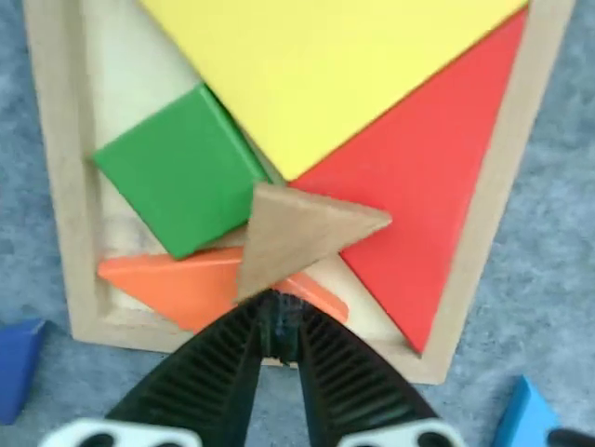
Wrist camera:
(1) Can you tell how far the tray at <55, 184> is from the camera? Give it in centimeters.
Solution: Approx. 11.1 centimeters
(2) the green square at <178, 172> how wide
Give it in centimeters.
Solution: Approx. 3.5 centimeters
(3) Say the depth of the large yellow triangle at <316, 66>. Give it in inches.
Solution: Approx. 3.8 inches
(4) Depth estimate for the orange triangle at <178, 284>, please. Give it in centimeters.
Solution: Approx. 12.3 centimeters
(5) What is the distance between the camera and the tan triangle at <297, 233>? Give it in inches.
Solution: Approx. 3.9 inches
